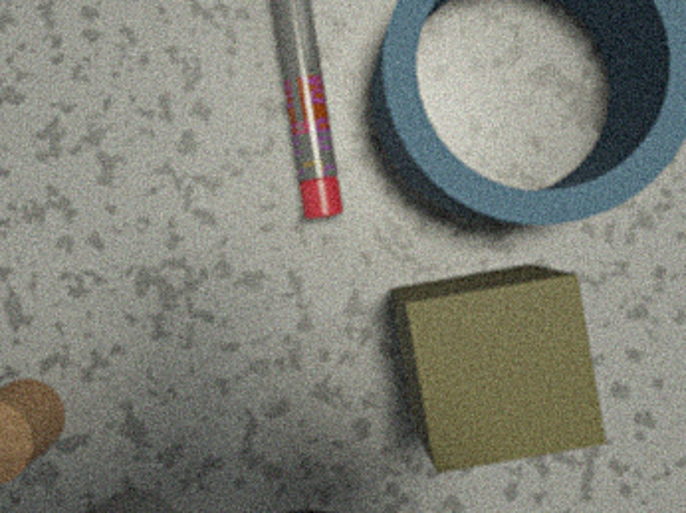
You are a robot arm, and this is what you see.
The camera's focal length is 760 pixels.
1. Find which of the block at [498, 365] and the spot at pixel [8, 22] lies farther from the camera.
The spot at pixel [8, 22]
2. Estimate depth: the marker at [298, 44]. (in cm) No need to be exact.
26 cm
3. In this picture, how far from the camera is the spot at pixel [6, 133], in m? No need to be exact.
0.27 m
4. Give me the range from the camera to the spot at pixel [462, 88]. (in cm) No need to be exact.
28 cm
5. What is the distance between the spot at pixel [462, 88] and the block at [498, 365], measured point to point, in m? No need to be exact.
0.10 m
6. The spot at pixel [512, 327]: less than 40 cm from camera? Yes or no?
Yes
